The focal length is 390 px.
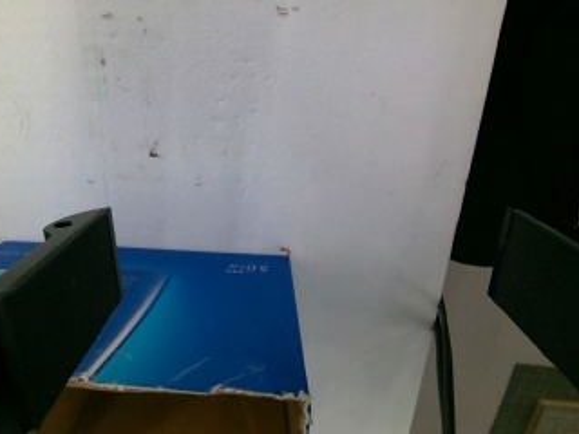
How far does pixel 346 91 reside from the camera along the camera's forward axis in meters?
0.303

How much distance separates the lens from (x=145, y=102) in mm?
294

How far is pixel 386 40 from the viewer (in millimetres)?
294

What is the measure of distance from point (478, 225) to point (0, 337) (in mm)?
447

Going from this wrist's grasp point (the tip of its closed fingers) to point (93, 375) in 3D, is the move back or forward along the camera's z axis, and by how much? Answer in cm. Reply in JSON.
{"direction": "forward", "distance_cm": 7.3}

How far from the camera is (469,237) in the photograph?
1.452 feet

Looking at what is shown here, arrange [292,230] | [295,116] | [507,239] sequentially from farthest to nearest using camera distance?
[292,230]
[295,116]
[507,239]

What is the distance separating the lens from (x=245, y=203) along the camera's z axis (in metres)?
0.325

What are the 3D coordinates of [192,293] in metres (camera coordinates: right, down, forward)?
(-0.067, 0.053, 0.267)

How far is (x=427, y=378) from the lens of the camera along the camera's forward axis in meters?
0.432

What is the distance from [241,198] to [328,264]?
0.097 metres

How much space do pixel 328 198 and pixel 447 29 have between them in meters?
0.153

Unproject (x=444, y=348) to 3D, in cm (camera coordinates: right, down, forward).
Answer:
(14.1, 12.0, 36.4)

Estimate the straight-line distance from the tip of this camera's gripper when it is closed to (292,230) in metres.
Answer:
0.223

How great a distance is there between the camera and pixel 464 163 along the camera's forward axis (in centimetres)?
32.8

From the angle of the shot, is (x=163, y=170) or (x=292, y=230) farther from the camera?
(x=292, y=230)

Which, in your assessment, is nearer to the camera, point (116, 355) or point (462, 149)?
point (116, 355)

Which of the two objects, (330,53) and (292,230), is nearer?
(330,53)

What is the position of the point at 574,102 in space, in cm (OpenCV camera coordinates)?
(26.6, -10.7, 37.8)

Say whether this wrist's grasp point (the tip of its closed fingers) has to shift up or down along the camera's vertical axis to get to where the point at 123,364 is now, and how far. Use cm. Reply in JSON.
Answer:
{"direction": "down", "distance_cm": 7.3}

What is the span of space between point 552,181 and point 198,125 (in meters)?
0.349

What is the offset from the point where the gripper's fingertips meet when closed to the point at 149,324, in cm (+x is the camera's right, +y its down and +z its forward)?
(-8.7, 6.2, 11.6)

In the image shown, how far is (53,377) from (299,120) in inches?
10.41

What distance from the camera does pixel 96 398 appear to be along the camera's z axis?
285 millimetres

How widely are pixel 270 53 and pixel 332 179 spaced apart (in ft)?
0.356

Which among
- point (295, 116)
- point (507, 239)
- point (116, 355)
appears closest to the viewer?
point (507, 239)

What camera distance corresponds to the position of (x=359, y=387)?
39.3cm
